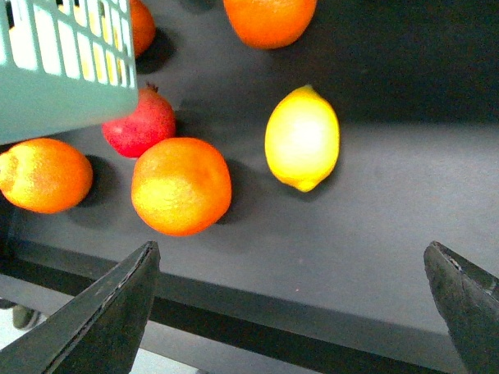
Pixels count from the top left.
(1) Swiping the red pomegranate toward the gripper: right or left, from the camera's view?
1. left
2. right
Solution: 2
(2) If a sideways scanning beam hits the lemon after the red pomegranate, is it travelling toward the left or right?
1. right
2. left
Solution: 1
